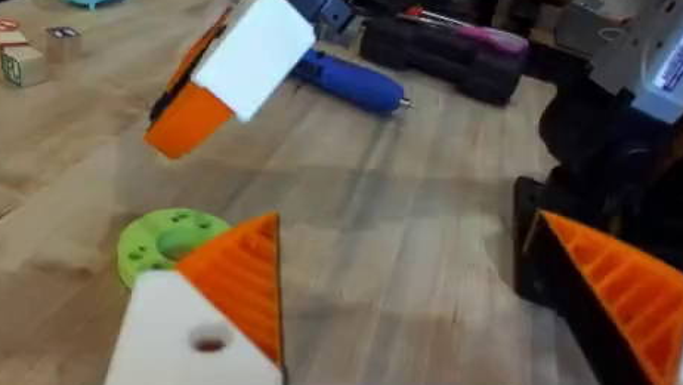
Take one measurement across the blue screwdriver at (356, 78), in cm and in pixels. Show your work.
Physical span: about 4.7 cm
Edge pixels: (346, 101), (362, 66)
Span in the image = sqrt((362 - 346)^2 + (101 - 66)^2) = 38 px
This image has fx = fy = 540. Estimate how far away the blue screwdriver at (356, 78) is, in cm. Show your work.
Depth = focal length * physical span / span in the image = 540 * 4.7 / 38 = 66.8 cm
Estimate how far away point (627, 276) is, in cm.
16.2
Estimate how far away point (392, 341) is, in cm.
37.2
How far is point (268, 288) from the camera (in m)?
0.154
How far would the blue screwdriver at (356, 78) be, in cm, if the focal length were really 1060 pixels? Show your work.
Depth = focal length * physical span / span in the image = 1060 * 4.7 / 38 = 131.1 cm
